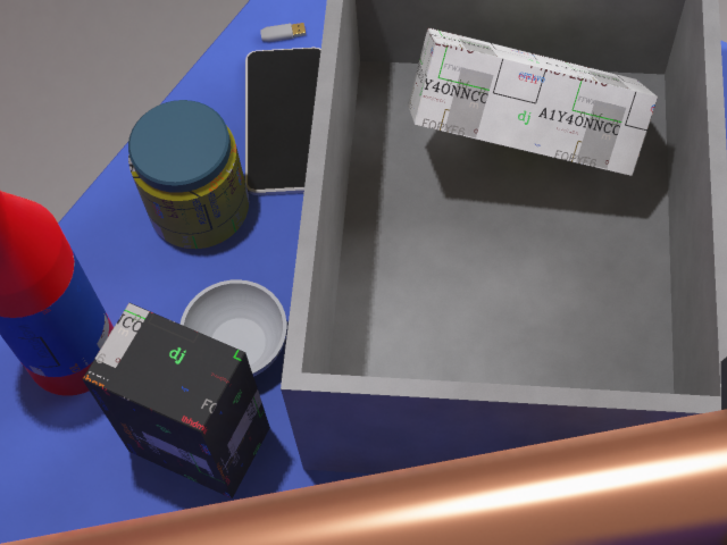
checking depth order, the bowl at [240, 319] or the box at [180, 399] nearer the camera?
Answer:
box
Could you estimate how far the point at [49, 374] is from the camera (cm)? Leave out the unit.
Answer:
98.8
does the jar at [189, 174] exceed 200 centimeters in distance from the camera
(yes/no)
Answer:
no
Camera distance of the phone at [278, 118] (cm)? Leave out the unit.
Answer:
113.0
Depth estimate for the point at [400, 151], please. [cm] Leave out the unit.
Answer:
111.5
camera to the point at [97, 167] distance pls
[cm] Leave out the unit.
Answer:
190.3
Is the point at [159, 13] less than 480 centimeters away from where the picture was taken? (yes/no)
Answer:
yes
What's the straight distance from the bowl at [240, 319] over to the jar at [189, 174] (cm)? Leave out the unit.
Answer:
13.2
